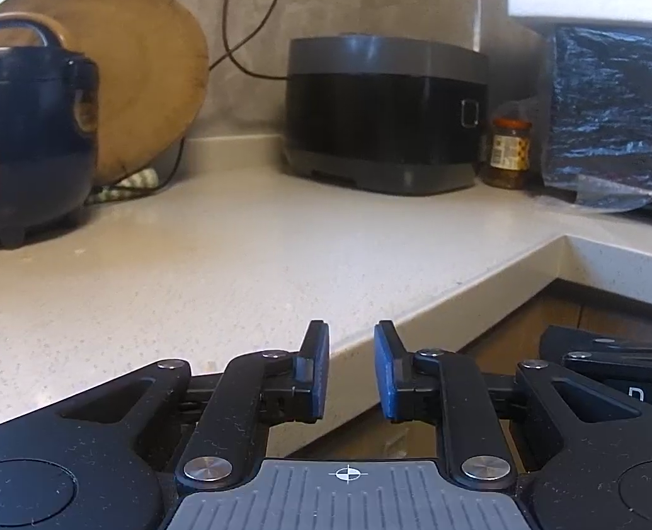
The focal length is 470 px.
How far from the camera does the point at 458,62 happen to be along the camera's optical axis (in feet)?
1.956

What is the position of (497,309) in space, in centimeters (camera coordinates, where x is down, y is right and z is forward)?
(3.9, 14.5, 38.2)

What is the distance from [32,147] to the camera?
0.335 meters

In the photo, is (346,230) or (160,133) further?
(160,133)

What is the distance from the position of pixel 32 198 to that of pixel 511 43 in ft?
2.894

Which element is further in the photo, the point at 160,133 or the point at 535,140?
the point at 535,140

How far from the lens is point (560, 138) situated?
593mm

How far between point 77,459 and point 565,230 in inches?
21.72

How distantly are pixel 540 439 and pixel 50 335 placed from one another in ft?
0.875

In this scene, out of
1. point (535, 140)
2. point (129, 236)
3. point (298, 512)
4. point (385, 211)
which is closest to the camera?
point (298, 512)

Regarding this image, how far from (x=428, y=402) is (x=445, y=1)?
90.6 cm

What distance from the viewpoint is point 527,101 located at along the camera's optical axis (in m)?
0.770

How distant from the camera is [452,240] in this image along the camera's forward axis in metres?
0.459

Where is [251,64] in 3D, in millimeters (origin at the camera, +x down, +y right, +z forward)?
(-368, -143, 810)

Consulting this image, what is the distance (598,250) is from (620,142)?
19.3 centimetres

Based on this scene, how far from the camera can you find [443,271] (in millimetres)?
382

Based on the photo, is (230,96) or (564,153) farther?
(230,96)

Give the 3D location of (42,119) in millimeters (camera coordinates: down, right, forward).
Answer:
(-118, -245, 336)

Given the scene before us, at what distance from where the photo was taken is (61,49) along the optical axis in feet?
1.132

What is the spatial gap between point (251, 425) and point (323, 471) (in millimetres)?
16

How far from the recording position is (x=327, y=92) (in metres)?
0.655

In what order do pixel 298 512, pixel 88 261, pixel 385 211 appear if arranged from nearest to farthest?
pixel 298 512
pixel 88 261
pixel 385 211

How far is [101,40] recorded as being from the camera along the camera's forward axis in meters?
0.543
